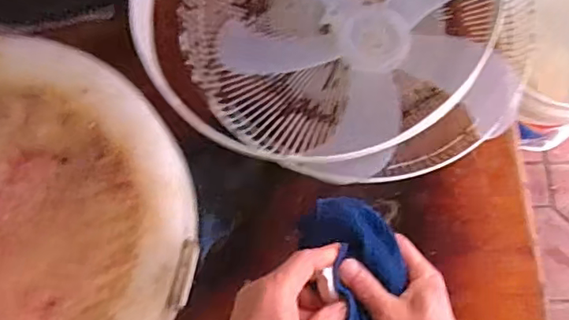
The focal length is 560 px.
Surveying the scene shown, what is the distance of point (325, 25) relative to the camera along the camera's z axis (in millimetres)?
733

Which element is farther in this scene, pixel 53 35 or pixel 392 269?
pixel 53 35

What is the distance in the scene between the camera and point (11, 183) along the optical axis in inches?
24.25

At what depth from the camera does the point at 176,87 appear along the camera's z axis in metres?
0.686

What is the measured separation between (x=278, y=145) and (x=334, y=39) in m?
0.152

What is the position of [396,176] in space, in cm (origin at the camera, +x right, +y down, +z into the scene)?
(13.5, 1.9, 65.9)

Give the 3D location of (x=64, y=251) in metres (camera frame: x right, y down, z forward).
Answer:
(-0.222, 0.093, 0.594)

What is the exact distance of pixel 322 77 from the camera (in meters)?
0.710

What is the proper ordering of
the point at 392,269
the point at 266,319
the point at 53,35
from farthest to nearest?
the point at 53,35
the point at 392,269
the point at 266,319

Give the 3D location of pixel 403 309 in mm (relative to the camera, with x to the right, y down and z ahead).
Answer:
(100, 123, 457)

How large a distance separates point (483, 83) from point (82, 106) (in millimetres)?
478

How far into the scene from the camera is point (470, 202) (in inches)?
26.42

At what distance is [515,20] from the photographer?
0.701 meters

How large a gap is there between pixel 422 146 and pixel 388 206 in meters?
0.084

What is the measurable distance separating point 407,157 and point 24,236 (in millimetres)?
428

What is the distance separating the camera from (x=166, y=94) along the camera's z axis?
67.0cm

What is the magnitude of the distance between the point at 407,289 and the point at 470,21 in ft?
1.352

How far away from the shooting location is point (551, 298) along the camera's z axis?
44.15 inches

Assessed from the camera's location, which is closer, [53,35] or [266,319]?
[266,319]

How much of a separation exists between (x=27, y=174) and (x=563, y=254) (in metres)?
1.010

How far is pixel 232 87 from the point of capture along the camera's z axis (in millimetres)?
704

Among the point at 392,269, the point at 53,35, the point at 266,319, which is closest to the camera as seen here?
the point at 266,319
